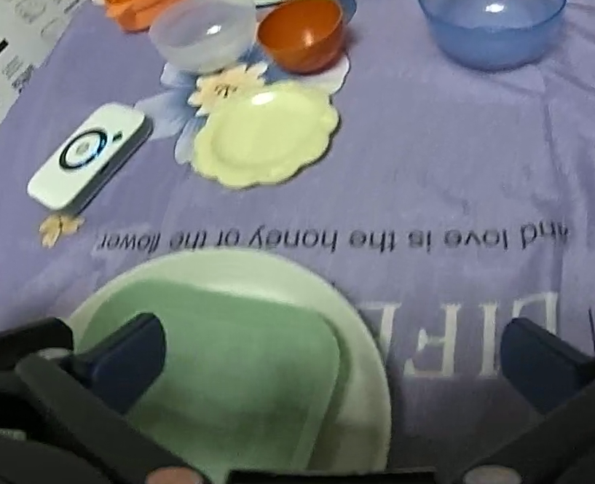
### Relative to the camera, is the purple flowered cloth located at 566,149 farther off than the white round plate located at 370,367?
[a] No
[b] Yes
b

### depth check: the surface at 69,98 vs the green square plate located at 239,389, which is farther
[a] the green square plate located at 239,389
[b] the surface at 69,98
b

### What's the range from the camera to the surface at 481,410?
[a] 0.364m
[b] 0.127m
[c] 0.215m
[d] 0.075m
c

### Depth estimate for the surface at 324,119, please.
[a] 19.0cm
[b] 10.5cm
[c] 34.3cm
c

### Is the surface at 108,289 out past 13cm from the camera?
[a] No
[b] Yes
b

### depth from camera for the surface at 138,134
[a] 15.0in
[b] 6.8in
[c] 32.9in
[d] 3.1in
a

